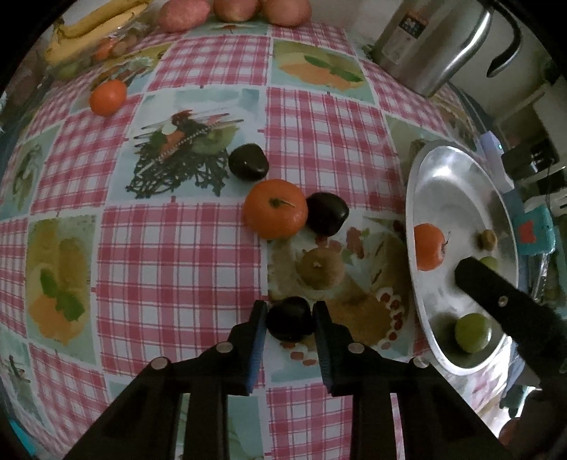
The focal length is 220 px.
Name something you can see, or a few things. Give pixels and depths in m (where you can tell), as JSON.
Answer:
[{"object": "small dark fruit", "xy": [290, 318], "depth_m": 0.108}, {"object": "chequered tablecloth", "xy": [177, 254], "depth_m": 0.125}, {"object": "brown fruit", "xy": [320, 268], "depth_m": 0.119}, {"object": "lone mandarin", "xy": [107, 97]}]

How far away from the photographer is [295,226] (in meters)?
0.119

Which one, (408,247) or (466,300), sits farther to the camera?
(466,300)

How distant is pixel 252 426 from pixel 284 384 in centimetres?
4.2

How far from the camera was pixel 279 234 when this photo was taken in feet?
0.391

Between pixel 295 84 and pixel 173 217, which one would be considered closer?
pixel 173 217

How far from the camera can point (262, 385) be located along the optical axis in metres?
0.120

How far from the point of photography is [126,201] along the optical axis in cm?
12.2

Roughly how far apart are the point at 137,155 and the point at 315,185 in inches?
5.55

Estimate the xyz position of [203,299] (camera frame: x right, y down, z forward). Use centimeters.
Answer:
(-5.1, 3.1, 12.4)

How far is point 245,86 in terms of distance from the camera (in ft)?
0.511

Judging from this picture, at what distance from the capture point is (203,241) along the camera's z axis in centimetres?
12.9

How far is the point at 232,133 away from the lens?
0.476 feet

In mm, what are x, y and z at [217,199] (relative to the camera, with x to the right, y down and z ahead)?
(-46, -33, 135)

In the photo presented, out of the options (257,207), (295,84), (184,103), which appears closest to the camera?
(257,207)

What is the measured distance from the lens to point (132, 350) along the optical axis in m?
0.106

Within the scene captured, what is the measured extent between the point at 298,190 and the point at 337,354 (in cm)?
8.7

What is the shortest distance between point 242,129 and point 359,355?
0.537 feet
